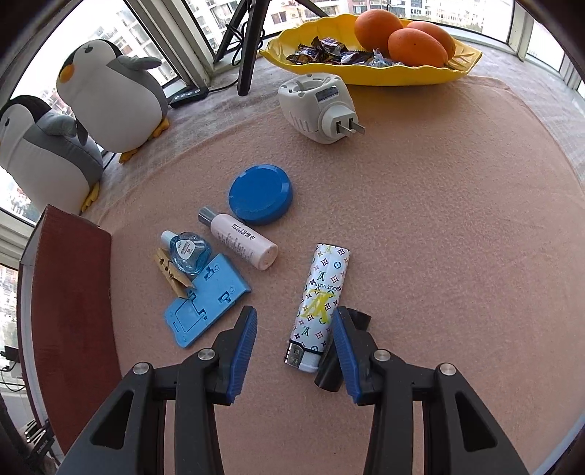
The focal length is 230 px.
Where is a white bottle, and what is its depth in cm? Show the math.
Position in the image: (239, 242)
Edges: (228, 247), (244, 224)
Size in the image = √((244 - 228)² + (247 - 224)²) = 28 px
Real size ≈ 1.9 cm
Depth = focal length · real size / size in the image = 230 · 1.9 / 28 = 15.6 cm
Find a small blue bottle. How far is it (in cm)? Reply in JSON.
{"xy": [186, 251], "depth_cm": 15.9}
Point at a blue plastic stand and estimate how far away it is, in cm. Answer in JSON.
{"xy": [204, 303], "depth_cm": 15.5}
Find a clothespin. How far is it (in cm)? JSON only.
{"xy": [172, 272], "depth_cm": 15.9}
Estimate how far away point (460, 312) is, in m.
0.120
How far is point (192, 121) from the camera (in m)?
0.241
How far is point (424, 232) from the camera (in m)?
0.141
